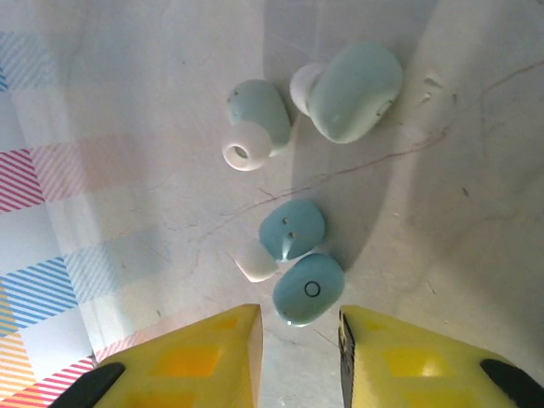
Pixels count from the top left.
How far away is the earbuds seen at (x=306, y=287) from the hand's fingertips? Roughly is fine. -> Around 0.01 m.
